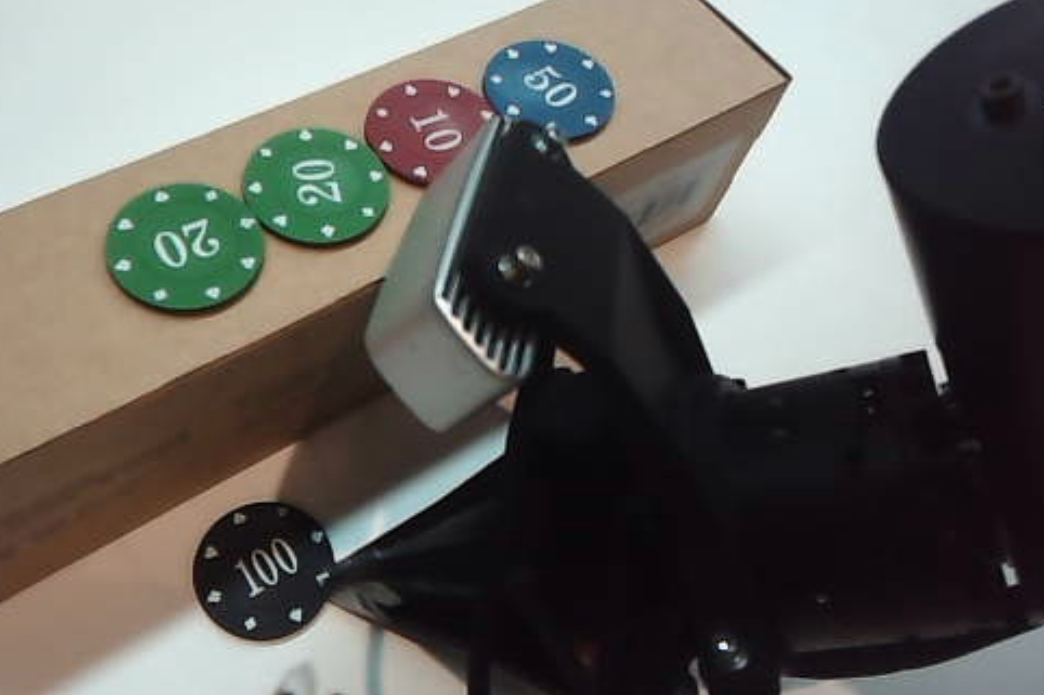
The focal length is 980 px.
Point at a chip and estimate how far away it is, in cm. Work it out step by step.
Position in the image: (183, 247)
Edge pixels: (105, 247), (263, 247)
Span in the image = 263 - 105 = 158 px
Physical span ~ 3.8 cm
Depth = focal length * physical span / span in the image = 980 * 3.8 / 158 = 23.6 cm
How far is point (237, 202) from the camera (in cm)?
24.9
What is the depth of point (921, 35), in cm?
42.2
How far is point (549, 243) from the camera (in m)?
0.18
